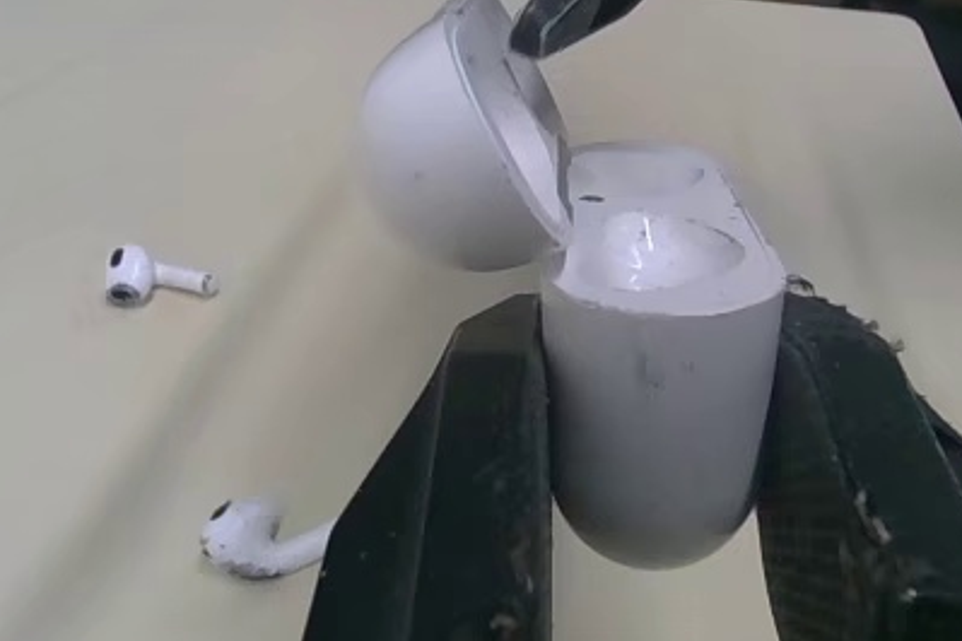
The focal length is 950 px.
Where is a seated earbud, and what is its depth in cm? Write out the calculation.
Pixel: (138, 275)
Edges: (107, 277), (210, 277)
Span in the image = 210 − 107 = 103 px
Physical span ≈ 2.7 cm
Depth = focal length × physical span / span in the image = 950 × 2.7 / 103 = 24.9 cm
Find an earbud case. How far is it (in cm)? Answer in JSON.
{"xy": [657, 271], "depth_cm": 7.6}
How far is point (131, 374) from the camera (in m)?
0.239
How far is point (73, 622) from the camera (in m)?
0.177
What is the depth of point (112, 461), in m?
0.213
